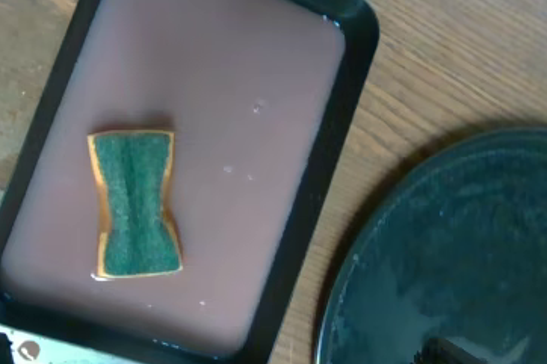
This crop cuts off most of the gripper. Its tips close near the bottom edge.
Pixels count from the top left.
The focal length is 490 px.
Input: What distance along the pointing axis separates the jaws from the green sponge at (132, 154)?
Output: 8.3 inches along the approach axis.
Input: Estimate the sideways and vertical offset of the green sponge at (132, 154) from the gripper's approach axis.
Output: Shift 2.0 inches left and 1.7 inches down.
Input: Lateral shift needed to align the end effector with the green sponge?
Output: From here, 2.0 inches left.
